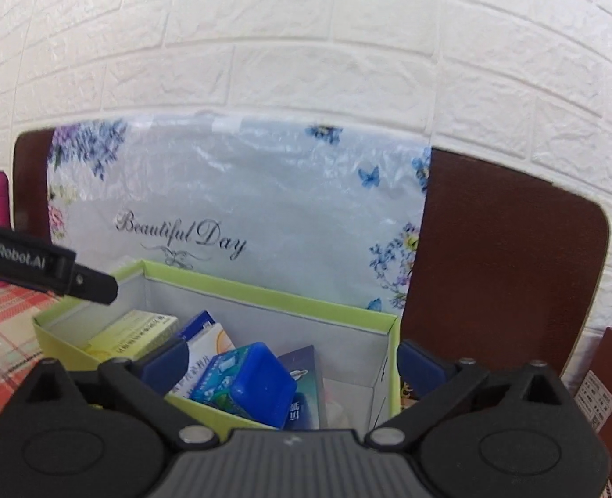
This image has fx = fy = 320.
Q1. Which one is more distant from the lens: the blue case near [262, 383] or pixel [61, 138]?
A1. pixel [61, 138]

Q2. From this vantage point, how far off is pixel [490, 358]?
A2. 276 millimetres

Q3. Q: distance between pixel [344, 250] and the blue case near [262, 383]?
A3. 134 millimetres

